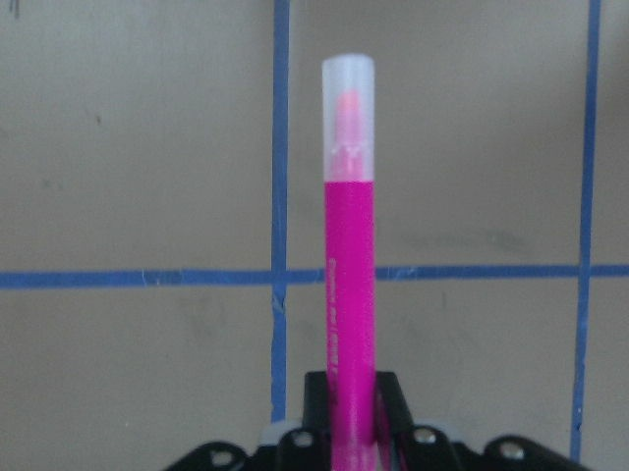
If you measured from the camera, would the spot at <350, 96> or the spot at <77, 166> be closer?
It's the spot at <350, 96>.

How much distance separates the camera from the spot at <377, 247>?
It's roughly 0.307m from the lens.

Along the optical axis, what's the offset from the spot at <355, 173> to the spot at <262, 426>?
Close to 0.161m.

What's the range from the camera to the spot at <413, 124>?
The camera is 0.308m from the spot at <413, 124>.

Distance of the spot at <257, 43> from the lens?
Maybe 0.284m.

